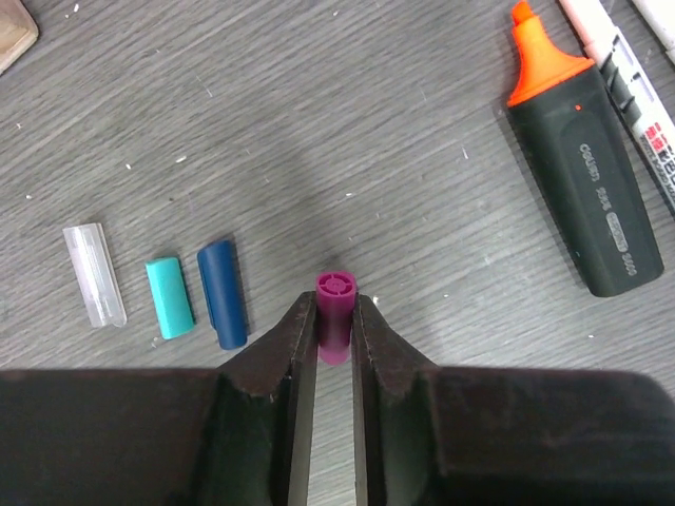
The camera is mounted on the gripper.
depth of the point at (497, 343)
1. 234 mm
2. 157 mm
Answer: 2
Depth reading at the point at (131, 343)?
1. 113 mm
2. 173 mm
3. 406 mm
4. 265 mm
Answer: 2
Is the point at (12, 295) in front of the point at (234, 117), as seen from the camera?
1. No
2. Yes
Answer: 1
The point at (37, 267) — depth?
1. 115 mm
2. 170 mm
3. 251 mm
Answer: 2
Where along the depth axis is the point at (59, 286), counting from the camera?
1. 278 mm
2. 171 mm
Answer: 2
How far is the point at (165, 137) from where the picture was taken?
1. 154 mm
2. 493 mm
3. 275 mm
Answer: 1
